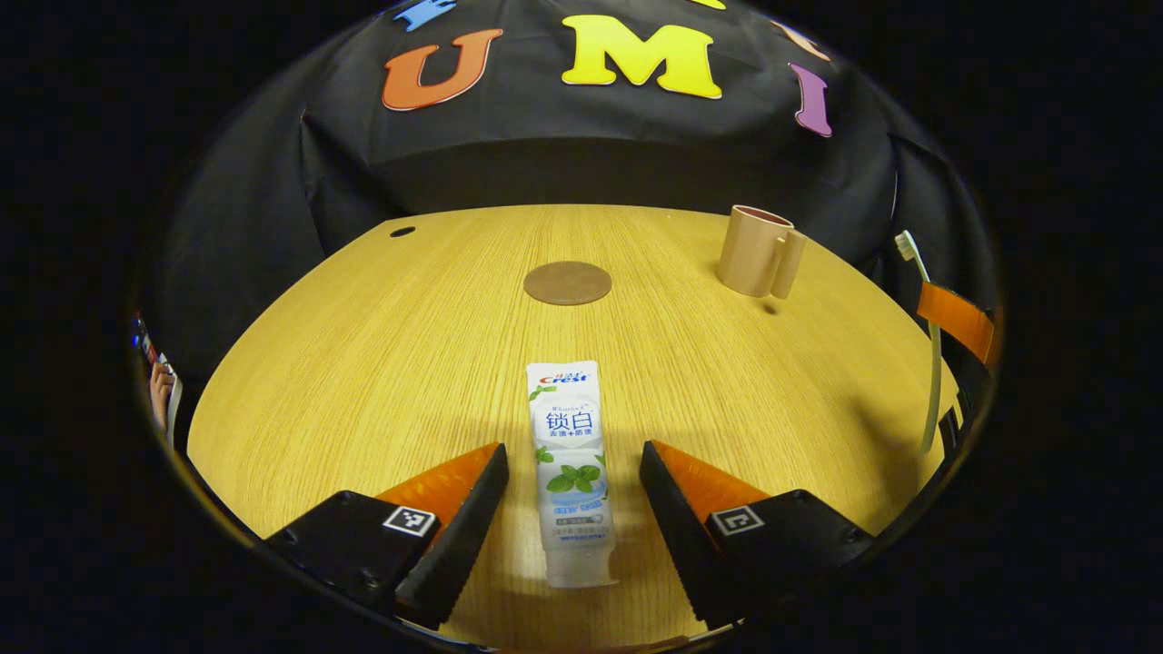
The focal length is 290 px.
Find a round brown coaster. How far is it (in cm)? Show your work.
Pixel: (567, 282)
Endpoints: (523, 283), (611, 283)
Size in pixels = 611 - 523 = 88 px
Real size ~ 8.9 cm
Depth = focal length * real size / size in pixels = 290 * 8.9 / 88 = 29.3 cm
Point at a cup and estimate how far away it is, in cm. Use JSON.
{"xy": [752, 263], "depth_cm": 25.2}
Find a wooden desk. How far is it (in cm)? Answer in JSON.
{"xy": [363, 345], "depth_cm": 20.7}
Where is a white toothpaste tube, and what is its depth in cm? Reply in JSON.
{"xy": [572, 463], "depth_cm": 13.5}
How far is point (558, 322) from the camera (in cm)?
23.8
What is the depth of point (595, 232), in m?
0.413
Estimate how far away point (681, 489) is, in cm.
9.6
